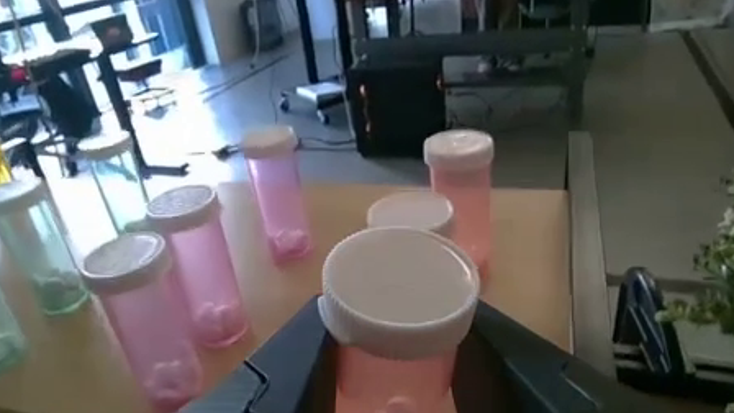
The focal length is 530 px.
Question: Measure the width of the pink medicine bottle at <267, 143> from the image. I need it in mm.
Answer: about 22 mm

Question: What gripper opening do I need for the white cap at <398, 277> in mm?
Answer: about 25 mm

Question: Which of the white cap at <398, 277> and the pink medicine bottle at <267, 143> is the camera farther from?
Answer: the pink medicine bottle

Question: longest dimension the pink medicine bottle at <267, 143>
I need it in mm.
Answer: about 66 mm

